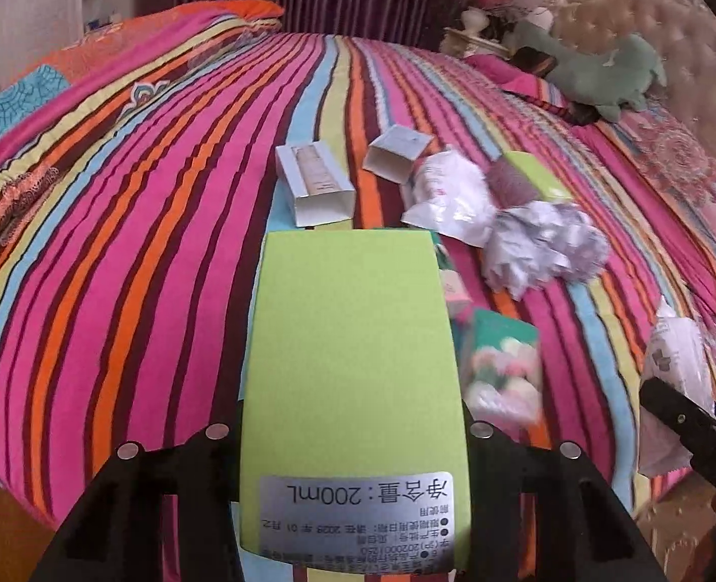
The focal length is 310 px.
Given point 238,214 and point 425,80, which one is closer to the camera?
point 238,214

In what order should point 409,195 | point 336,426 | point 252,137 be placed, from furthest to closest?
point 252,137, point 409,195, point 336,426

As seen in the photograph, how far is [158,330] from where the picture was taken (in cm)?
16.4

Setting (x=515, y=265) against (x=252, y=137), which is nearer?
(x=515, y=265)

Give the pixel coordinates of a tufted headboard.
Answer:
(693, 47)

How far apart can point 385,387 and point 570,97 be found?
116.3 centimetres

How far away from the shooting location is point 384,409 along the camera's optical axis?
2.46 inches

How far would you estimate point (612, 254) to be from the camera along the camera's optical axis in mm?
305

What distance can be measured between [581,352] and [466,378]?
132 mm

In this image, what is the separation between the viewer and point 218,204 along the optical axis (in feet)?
0.773

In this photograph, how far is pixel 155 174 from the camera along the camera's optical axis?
253 millimetres

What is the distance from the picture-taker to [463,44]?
1.289m

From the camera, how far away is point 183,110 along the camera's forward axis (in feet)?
1.155

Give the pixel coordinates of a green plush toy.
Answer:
(602, 67)

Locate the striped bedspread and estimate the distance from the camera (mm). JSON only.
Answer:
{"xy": [147, 274], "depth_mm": 186}

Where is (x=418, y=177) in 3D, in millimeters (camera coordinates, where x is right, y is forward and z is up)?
(53, 254, 99)

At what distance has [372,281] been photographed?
78 millimetres

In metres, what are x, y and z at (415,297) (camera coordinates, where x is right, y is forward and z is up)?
(0.014, 0.076, -0.002)

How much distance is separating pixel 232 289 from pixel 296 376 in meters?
0.142

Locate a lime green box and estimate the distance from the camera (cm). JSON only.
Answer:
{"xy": [349, 350], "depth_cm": 6.9}

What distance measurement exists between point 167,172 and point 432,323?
0.308 m
